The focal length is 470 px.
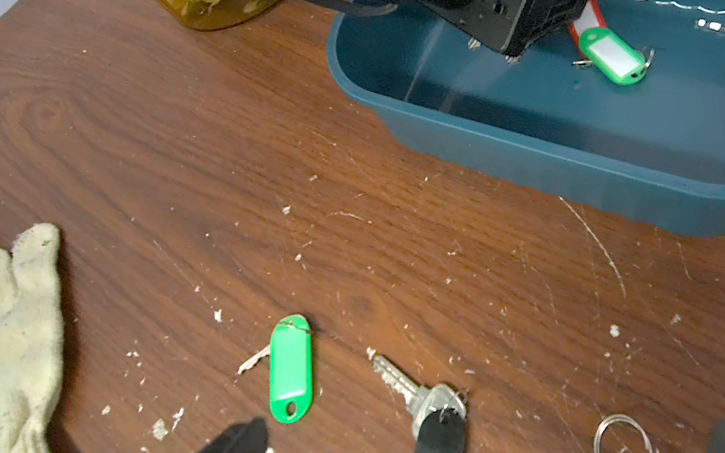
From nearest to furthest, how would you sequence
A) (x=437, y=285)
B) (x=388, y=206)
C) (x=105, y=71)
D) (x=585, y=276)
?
(x=585, y=276), (x=437, y=285), (x=388, y=206), (x=105, y=71)

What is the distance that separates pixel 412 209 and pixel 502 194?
5.5cm

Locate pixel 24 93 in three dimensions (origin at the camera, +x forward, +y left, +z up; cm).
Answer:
(51.6, 30.8, 12.1)

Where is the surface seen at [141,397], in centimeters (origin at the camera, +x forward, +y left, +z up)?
(30.8, 11.8, -8.7)

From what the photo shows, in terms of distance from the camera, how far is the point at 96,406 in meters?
0.319

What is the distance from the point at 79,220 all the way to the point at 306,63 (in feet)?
0.645

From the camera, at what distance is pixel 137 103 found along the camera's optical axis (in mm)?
439

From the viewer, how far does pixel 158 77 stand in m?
0.447

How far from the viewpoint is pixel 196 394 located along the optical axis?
11.57 inches

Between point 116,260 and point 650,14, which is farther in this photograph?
point 116,260

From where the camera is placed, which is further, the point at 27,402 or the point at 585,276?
the point at 27,402

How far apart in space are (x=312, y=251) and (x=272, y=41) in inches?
7.67

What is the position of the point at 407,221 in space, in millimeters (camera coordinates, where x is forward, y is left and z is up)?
(282, -29, 3)

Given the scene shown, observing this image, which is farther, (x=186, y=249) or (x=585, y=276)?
(x=186, y=249)

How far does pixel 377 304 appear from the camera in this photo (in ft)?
0.885

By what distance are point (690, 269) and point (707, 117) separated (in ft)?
0.277

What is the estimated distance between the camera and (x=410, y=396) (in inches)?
9.41

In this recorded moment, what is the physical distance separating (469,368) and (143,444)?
18.1cm

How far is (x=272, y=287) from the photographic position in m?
0.303

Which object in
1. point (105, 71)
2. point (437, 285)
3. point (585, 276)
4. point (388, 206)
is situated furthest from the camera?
point (105, 71)

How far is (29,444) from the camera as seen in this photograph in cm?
31.4

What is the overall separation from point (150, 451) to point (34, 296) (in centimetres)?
14.5

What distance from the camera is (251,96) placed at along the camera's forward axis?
0.388m
